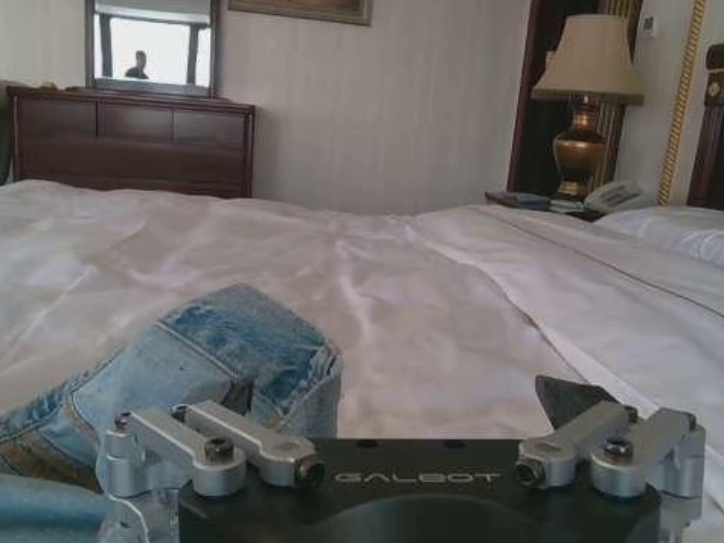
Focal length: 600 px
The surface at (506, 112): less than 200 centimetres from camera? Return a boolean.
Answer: False
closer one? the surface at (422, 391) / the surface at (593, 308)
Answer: The surface at (422, 391).
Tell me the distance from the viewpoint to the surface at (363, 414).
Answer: 53.8 centimetres.
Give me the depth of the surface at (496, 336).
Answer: 72.3 centimetres.
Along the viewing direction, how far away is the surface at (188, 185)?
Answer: 294.4 centimetres.
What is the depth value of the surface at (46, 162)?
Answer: 282.2 centimetres.
